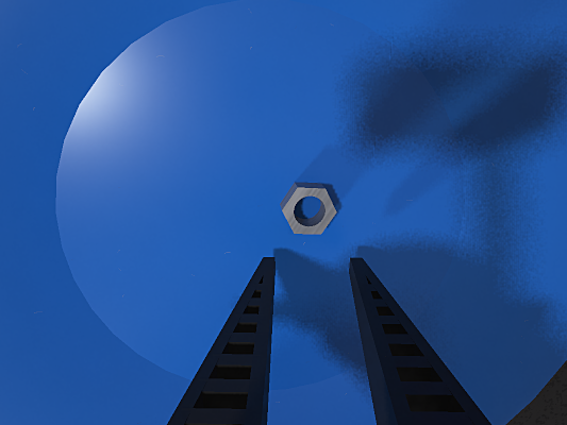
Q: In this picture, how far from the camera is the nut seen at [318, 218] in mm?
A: 137 mm
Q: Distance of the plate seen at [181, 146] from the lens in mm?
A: 130 mm
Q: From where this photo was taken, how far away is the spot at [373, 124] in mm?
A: 134 mm
